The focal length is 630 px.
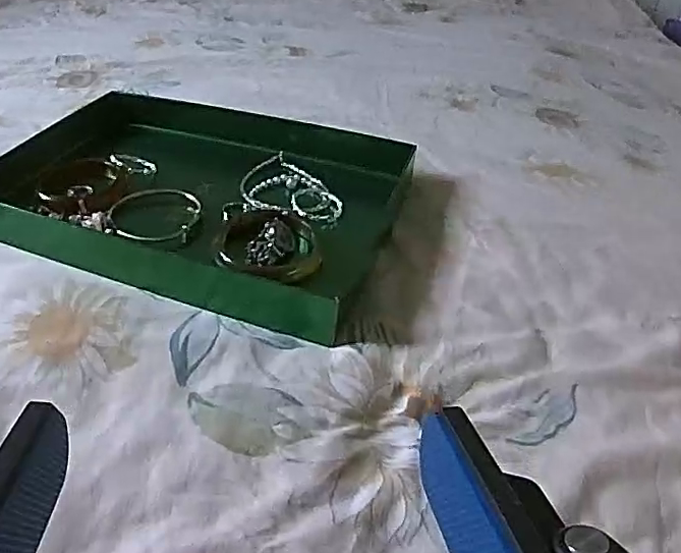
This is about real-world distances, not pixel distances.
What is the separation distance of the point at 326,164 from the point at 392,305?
0.619 feet

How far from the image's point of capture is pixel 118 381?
30.7cm

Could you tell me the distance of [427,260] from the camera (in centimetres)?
42.0

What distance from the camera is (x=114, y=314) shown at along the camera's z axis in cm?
34.7

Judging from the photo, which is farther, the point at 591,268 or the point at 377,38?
the point at 377,38

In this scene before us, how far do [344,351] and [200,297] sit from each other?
3.55 inches

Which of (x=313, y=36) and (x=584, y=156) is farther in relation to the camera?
(x=313, y=36)

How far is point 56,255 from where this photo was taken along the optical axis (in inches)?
15.00

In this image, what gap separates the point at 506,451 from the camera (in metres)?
0.291

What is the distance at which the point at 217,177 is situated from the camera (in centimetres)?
49.1

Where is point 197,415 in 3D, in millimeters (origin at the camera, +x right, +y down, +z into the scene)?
(-68, 68, 295)

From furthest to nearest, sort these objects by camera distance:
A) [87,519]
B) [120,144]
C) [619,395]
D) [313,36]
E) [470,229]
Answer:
[313,36]
[120,144]
[470,229]
[619,395]
[87,519]

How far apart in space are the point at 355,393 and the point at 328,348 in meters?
0.036

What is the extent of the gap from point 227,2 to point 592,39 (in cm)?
69.7

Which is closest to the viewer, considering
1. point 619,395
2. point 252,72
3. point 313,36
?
point 619,395

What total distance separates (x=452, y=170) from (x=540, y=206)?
8.4 centimetres

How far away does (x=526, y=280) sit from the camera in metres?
0.407

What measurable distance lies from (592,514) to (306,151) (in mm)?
375

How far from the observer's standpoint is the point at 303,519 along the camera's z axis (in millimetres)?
254

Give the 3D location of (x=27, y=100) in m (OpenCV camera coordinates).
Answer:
(-0.342, -0.195, 0.613)

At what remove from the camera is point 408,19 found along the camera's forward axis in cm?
104.0

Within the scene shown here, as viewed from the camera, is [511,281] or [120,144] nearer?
[511,281]

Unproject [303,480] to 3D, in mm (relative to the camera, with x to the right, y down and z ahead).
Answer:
(-15, 91, 271)
